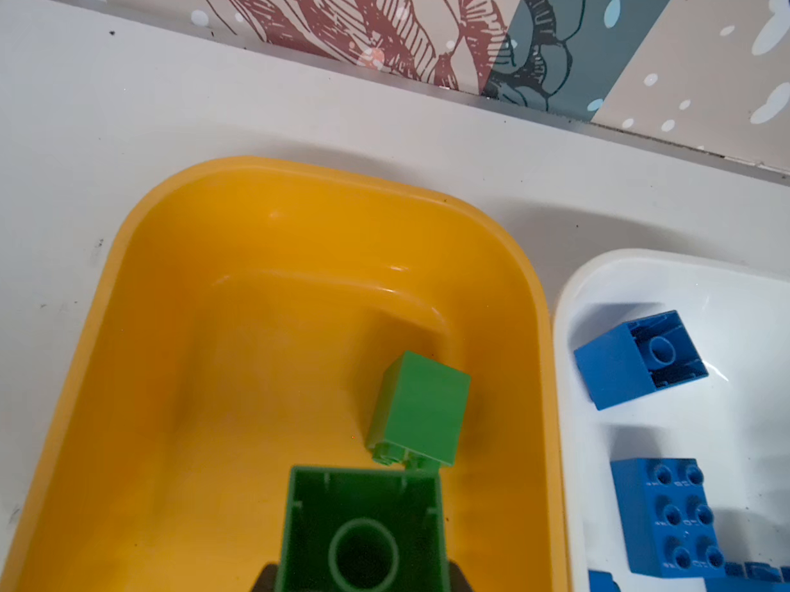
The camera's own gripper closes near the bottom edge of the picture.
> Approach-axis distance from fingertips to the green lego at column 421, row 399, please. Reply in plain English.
The remaining forward travel before the fingers are even with the green lego at column 421, row 399 is 3.5 inches.
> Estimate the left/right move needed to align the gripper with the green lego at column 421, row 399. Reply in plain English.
With respect to the gripper tips, the lateral displacement of the green lego at column 421, row 399 is 1.1 inches to the right.
